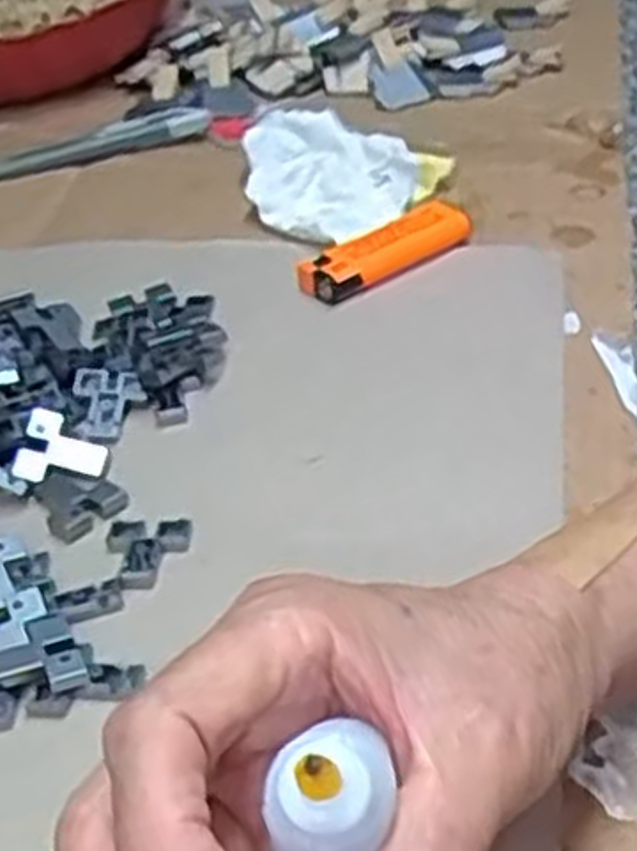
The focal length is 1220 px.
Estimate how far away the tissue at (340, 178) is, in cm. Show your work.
Opposite edges: (245, 180), (418, 180)
Actual size ≈ 8.1 cm
Size in pixels = 418 − 245 = 173 px
Depth = focal length × actual size / size in pixels = 1220 × 8.1 / 173 = 57.1 cm
